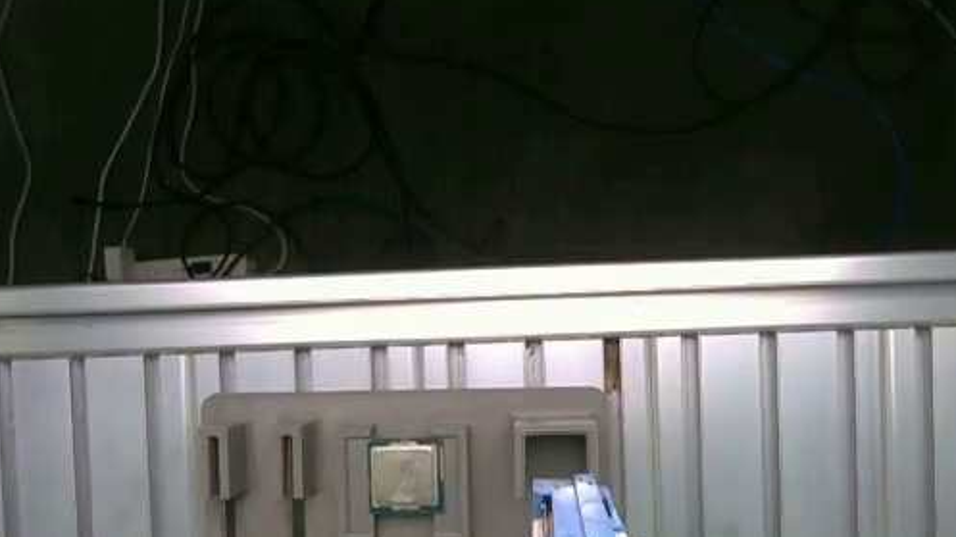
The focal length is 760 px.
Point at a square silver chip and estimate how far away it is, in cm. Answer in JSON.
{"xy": [404, 466], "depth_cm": 37.1}
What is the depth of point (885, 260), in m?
0.384
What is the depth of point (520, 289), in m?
0.389
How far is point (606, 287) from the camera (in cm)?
38.8
